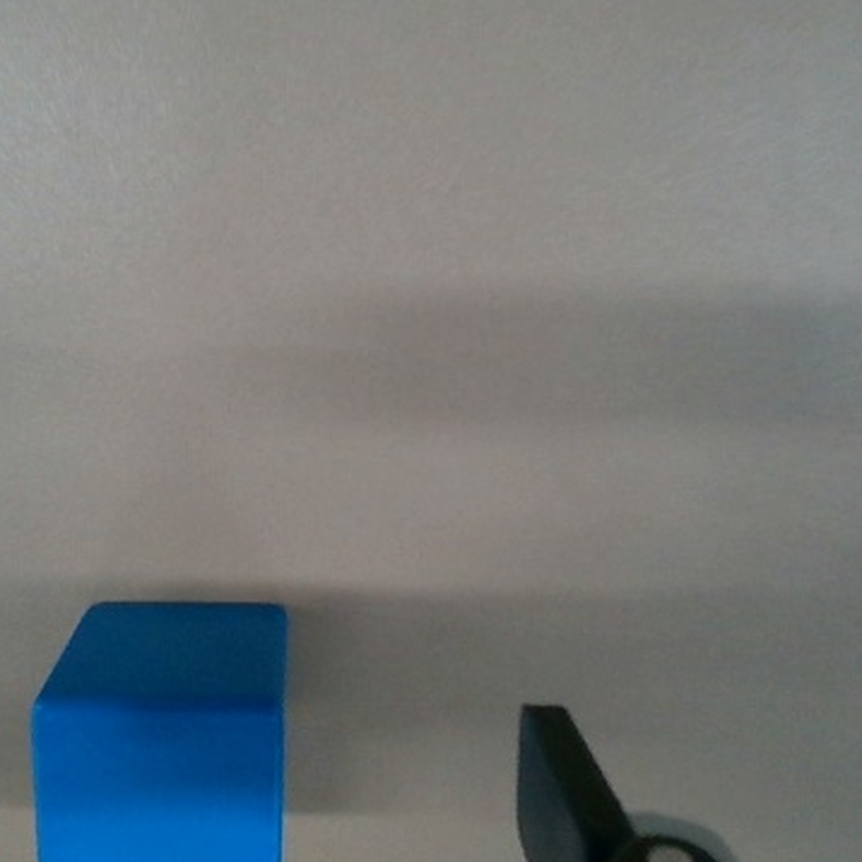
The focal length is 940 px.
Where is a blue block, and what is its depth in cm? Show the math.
Position in the image: (164, 754)
Edge pixels: (32, 760), (282, 760)
Apparent span = 282 - 32 = 250 px
True span ≈ 4.8 cm
Depth = focal length · true span / apparent span = 940 · 4.8 / 250 = 18.0 cm
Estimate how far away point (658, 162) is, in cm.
20.8
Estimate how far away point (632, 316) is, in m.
0.214
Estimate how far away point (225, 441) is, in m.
0.220
